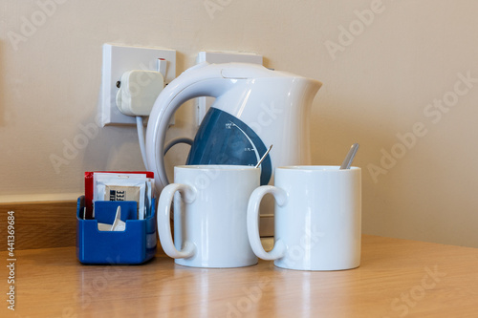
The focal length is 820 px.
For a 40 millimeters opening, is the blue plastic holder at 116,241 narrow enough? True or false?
False.
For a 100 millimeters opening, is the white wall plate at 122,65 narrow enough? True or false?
True.
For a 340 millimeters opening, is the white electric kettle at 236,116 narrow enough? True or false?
True.
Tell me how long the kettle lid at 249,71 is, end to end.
92 millimeters.
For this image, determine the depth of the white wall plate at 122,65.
907 millimeters.
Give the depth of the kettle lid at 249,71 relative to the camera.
838 millimeters.
